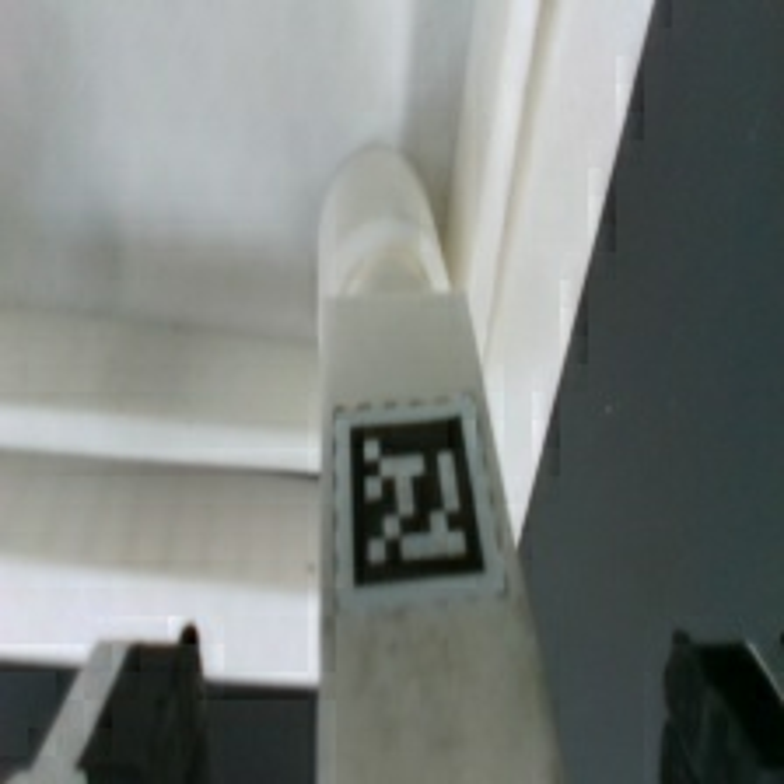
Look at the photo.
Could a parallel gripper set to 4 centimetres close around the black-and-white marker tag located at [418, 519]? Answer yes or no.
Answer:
Yes.
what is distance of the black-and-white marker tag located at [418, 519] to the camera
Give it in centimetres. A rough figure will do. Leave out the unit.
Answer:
9
